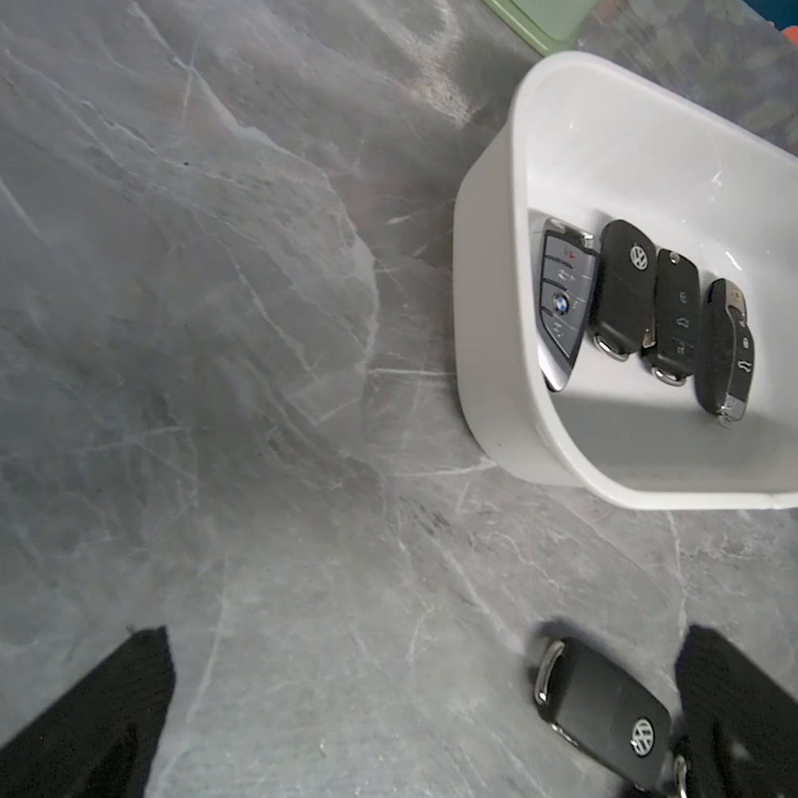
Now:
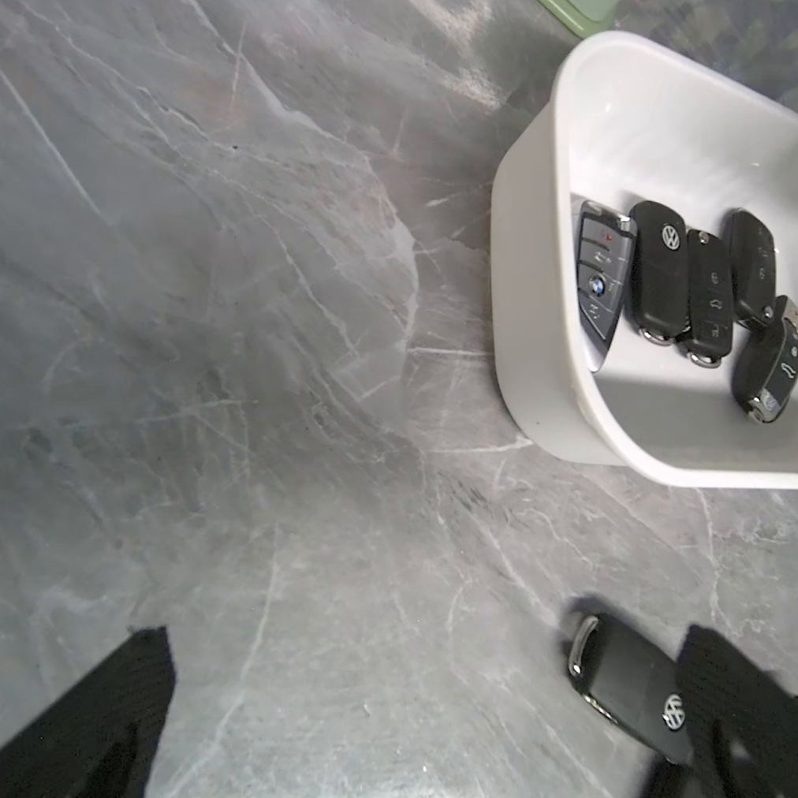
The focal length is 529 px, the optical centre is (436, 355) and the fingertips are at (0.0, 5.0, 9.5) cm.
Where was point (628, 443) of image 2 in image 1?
[587, 466]
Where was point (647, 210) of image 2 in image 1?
[618, 230]
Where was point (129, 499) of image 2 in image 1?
[65, 535]
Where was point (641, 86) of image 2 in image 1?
[601, 105]
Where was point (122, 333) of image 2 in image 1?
[60, 359]
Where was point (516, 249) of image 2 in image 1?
[475, 267]
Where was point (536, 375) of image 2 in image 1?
[496, 395]
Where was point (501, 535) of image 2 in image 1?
[465, 560]
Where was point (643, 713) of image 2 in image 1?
[611, 740]
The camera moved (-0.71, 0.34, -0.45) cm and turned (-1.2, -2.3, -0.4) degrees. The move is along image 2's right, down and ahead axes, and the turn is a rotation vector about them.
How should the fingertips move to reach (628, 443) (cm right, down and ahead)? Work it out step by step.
Match in image 1: (587, 466)
Lens distortion: small
With the camera's turn undone = (587, 466) rotated by (1.2, 2.3, 0.4) degrees = (609, 457)
Parallax in x = 609 - 628 = -19 px
Pixels from centre = 609 - 436 = 173 px
Depth = (focal length * move right - pixels from centre * move ahead) / parallax = (529 * (-0.71) - 173 * (-0.45)) / (-19) = (-375.59 - (-77.85)) / (-19) = -297.74 / (-19) = 15.7 cm
Right of the camera ≈ 5.7 cm
Down from the camera ≈ 2.4 cm
Offset = (right, down, depth) - fingertips = (5.7, 2.4, 15.7) - (0.0, 5.0, 9.5) = (5.7, -2.6, 6.2) cm
Between the fingers? no
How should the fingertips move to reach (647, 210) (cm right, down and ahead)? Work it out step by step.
Match in image 1: (618, 230)
Lens distortion: small
With the camera's turn undone = (618, 230) rotated by (1.2, 2.3, 0.4) degrees = (644, 218)
Parallax in y = 218 - 210 = 8 px, too small to triangulate
Estimated depth ≈ 26.6 cm
Right of the camera ≈ 10.7 cm
Down from the camera ≈ -6.9 cm
Offset = (right, down, depth) - fingertips = (10.7, -6.9, 26.6) - (0.0, 5.0, 9.5) = (10.7, -11.9, 17.1) cm
Between the fingers? no
